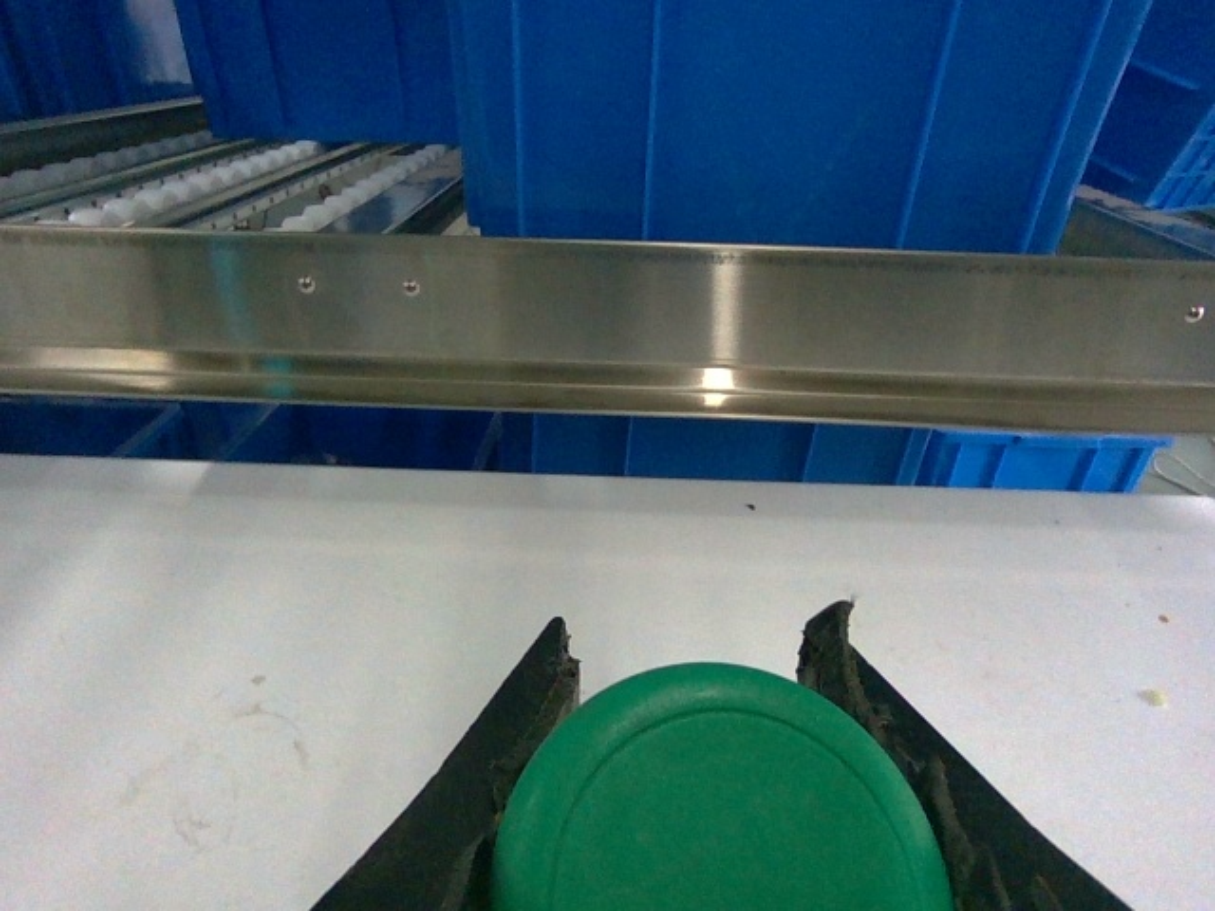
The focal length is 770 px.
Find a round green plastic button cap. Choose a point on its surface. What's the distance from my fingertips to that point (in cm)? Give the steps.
Where the fingertips would meet: at (689, 645), depth ~ 10.1 cm
Round green plastic button cap: at (707, 786), depth ~ 6.7 cm
Forward = object depth - fingertip depth = 6.7 - 10.1 = -3.4 cm
Right of the fingertips ~ -0.1 cm
Down from the fingertips ~ 0.5 cm
Total distance = sqrt(forward**2 + right**2 + down**2) = sqrt((-3.4)**2 + (-0.1)**2 + 0.5**2) = 3.4 cm
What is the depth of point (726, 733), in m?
0.071
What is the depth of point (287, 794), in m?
0.340
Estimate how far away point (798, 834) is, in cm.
6.4
